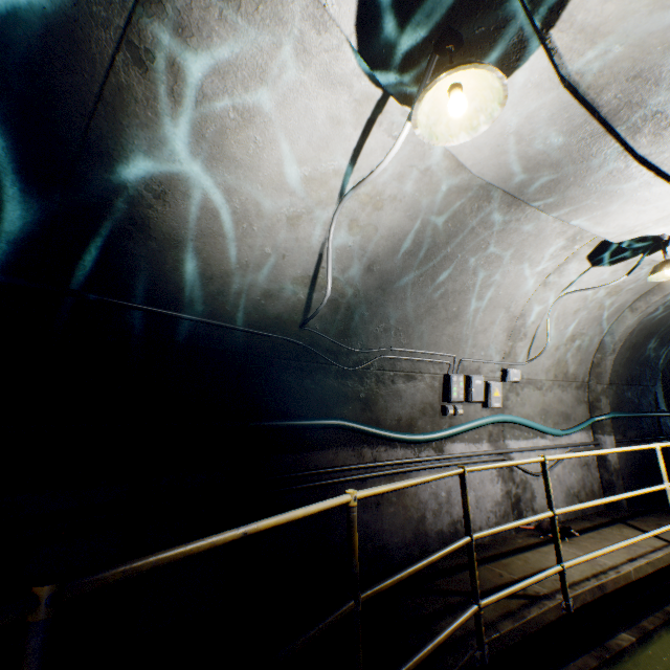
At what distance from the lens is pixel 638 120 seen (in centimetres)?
259

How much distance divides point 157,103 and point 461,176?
2.53m

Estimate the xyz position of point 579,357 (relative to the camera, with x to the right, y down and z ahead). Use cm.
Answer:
(453, 42, 621)

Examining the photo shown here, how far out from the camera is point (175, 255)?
2416 millimetres

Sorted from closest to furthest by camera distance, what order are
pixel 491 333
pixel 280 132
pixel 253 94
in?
pixel 253 94 → pixel 280 132 → pixel 491 333

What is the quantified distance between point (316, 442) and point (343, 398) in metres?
0.59

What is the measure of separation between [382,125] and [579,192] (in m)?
2.16

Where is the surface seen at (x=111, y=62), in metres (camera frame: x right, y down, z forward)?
(-1.15, -1.40, 1.72)

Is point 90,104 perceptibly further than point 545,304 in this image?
No

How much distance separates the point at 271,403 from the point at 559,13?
336 cm

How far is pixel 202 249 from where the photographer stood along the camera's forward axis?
99.7 inches

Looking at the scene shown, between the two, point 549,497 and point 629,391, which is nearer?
point 549,497

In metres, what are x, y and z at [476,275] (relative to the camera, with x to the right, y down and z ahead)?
(1.85, -0.77, 4.38)

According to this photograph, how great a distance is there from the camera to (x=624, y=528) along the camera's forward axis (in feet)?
16.3

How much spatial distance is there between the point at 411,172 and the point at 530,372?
4260mm

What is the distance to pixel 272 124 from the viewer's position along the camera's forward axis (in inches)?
89.9

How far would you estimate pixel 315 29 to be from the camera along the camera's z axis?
1.93 meters

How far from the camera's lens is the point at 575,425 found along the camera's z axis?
5.95 m

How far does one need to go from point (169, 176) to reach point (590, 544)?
6197mm

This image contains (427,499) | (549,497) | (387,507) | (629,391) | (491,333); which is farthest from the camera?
(629,391)

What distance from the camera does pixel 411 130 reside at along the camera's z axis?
8.63ft

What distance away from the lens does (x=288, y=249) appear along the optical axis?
3012 millimetres

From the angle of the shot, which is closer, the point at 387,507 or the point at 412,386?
the point at 387,507
